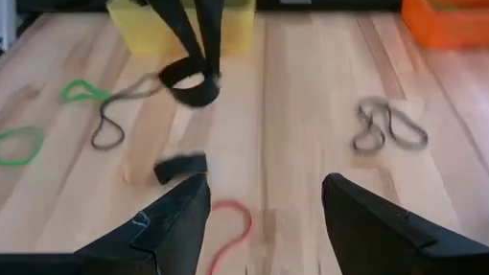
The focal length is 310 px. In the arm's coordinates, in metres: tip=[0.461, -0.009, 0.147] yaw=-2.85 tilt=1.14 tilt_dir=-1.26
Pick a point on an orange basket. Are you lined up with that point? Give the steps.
Orange basket: at (458, 24)
Where the gripper would land if lowered vertically: below the picture
Error right in the picture ≈ 0.253 m
Error up in the picture ≈ 0.304 m
Picture right, in the arm's axes = (cos(yaw), sin(yaw)) = (cos(-2.85), sin(-2.85)) = (-0.958, -0.287)
Picture up, in the arm's axes = (-sin(yaw), cos(yaw)) = (0.287, -0.958)
Move = error right × picture right + error up × picture up = 0.253 × (-0.958, -0.287) + 0.304 × (0.287, -0.958) = (-0.155, -0.364) m
New position = tip + move = (0.461, -0.009) + (-0.155, -0.364) = (0.306, -0.373) m
Length of the move = √((-0.155)² + (-0.364)²) = 0.396 m
Lined up (within 0.02 m)? 0.396 ≥ 0.02, so no
